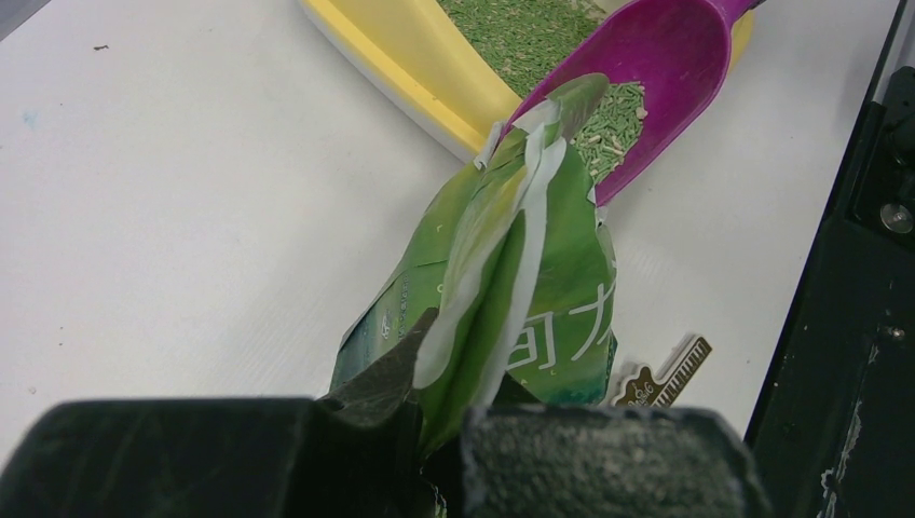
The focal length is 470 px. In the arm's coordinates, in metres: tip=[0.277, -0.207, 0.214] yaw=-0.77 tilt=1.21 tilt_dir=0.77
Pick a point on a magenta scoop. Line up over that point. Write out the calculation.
Magenta scoop: pixel (658, 45)
Spot straight below the gripper: (439, 376)
Gap right in the picture ≈ 0.095 m
Gap up in the picture ≈ 0.131 m
Picture right, in the arm's axes = (cos(yaw), sin(yaw)) = (cos(-0.77), sin(-0.77)) = (0.718, -0.696)
Picture up, in the arm's axes = (-sin(yaw), cos(yaw)) = (0.696, 0.718)
Move = gap right * picture right + gap up * picture up = 0.095 * (0.718, -0.696) + 0.131 * (0.696, 0.718) = (0.159, 0.028) m
New position = tip + move = (0.277, -0.207) + (0.159, 0.028) = (0.436, -0.179) m
Length of the move = sqrt(0.159^2 + 0.028^2) = 0.161 m
Lined up before the move (within 0.02 m)? 0.161 >= 0.02, so no
